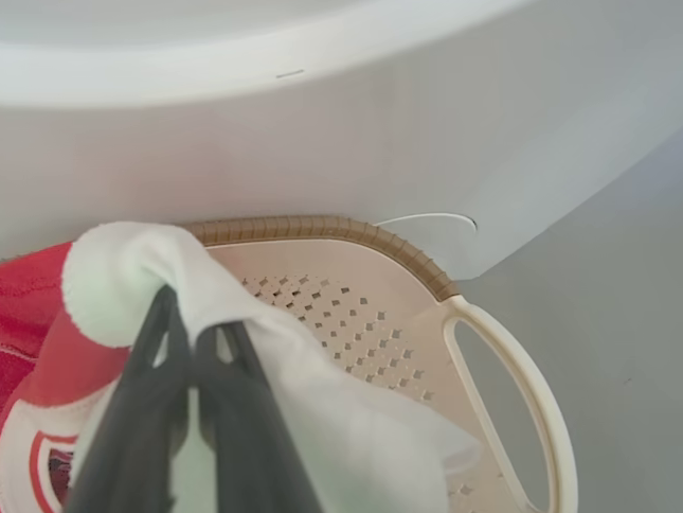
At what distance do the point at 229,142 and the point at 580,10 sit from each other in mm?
125

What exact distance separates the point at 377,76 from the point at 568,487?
0.572 ft

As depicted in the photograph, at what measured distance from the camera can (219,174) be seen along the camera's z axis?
20.7 centimetres

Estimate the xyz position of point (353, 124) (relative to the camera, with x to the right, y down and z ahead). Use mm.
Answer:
(4, -51, 204)

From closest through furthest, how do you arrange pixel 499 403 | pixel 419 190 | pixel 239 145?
pixel 239 145
pixel 419 190
pixel 499 403

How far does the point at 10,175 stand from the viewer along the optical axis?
0.17 m

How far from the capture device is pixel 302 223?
0.850 feet

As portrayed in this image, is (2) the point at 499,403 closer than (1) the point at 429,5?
No

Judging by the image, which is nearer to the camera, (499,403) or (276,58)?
(276,58)

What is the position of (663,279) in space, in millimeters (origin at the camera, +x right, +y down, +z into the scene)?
(275, 18, 532)

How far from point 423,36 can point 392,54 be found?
0.01m

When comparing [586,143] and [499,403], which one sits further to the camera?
[499,403]

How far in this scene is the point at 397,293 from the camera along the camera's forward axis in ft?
0.93

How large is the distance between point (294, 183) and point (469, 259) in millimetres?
190

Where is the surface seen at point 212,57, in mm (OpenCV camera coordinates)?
(-42, -67, 165)

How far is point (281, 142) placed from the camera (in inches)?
7.90

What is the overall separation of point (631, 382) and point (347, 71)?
15.21 inches

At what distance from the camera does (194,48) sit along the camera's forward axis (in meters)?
0.16

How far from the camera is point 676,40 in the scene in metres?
0.21

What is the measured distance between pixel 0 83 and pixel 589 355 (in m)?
0.45

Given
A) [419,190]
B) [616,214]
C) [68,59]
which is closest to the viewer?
[68,59]

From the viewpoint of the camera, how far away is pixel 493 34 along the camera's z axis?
0.597 ft

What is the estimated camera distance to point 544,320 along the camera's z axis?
46.0 centimetres
